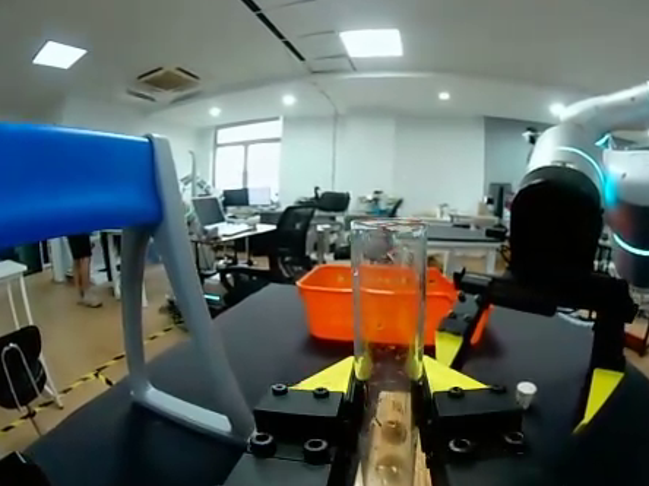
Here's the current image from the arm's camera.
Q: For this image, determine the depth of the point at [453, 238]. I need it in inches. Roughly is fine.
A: 67 inches.
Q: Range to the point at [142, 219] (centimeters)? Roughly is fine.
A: 20 centimeters.
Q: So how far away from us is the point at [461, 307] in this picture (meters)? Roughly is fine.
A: 0.20 meters.
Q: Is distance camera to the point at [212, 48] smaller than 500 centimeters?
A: Yes.
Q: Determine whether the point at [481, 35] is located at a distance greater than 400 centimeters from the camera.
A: No.
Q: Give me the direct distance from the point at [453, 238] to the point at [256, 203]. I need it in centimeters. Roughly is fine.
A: 463 centimeters.
